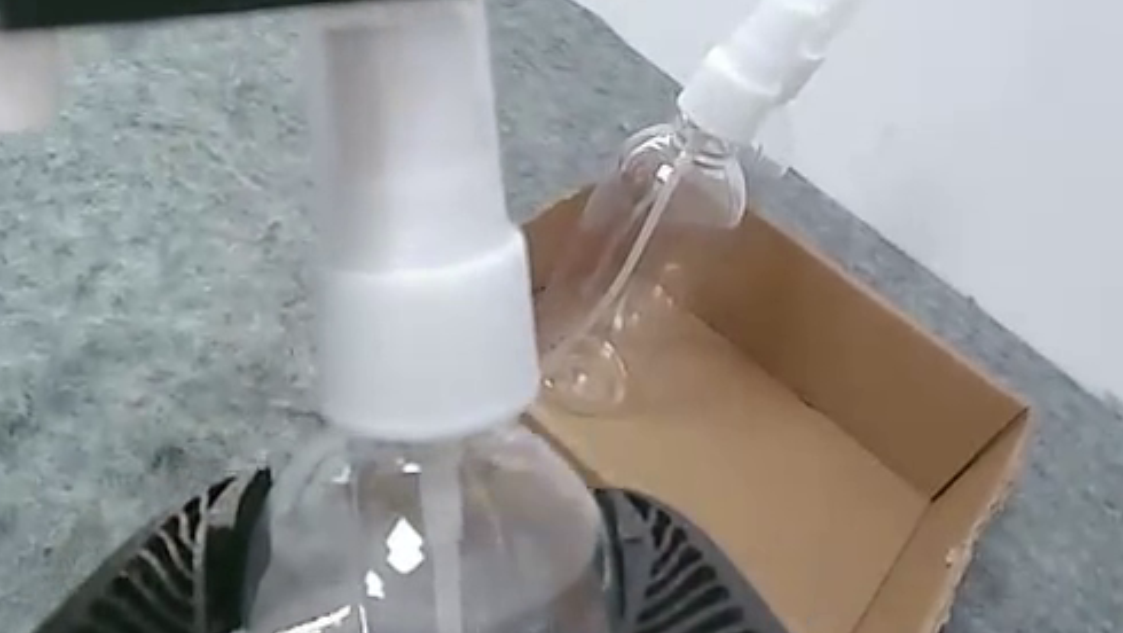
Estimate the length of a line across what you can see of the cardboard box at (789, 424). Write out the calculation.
Actual size ≈ 13.0 cm
Endpoints: (675, 320), (959, 580)
Size in pixels = √((959 − 675)² + (580 − 320)²) = 385 px
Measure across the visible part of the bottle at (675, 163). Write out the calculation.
Actual size ≈ 3.9 cm
Endpoints: (633, 136), (743, 207)
Size in pixels = √((743 − 633)² + (207 − 136)²) = 131 px
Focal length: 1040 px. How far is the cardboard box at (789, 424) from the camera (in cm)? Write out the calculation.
Distance = focal length × actual size ÷ size in pixels = 1040 × 13.0 ÷ 385 = 35.1 cm
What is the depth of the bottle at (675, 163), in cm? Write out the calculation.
Distance = focal length × actual size ÷ size in pixels = 1040 × 3.9 ÷ 131 = 31.0 cm
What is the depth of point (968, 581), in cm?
33.0
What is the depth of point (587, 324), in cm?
35.1
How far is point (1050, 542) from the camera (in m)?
0.358
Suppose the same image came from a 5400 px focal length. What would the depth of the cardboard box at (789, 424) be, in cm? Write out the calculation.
Distance = focal length × actual size ÷ size in pixels = 5400 × 13.0 ÷ 385 = 182.3 cm
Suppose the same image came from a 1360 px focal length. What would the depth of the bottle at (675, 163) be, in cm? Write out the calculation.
Distance = focal length × actual size ÷ size in pixels = 1360 × 3.9 ÷ 131 = 40.5 cm
